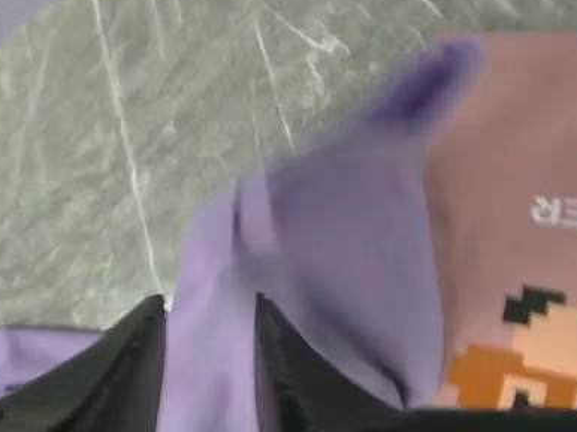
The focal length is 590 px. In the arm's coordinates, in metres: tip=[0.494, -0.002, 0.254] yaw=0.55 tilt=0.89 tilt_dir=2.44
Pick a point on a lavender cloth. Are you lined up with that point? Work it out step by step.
Lavender cloth: pixel (322, 232)
Going straight down, the gripper lands at: (357, 251)
Gap right in the image ≈ -0.022 m
Gap up in the image ≈ 0.011 m
Image right, in the arm's axes = (cos(yaw), sin(yaw)) = (cos(0.55), sin(0.55)) = (0.853, 0.523)
Image up, in the arm's axes = (-sin(yaw), cos(yaw)) = (-0.523, 0.853)
Move = gap right × image right + gap up × image up = -0.022 × (0.853, 0.523) + 0.011 × (-0.523, 0.853) = (-0.025, -0.002) m
Target = tip + move = (0.494, -0.002) + (-0.025, -0.002) = (0.469, -0.004) m
Distance to move = √((-0.025)² + (-0.002)²) = 0.025 m
Lined up (within 0.02 m)? 0.025 ≥ 0.02, so no
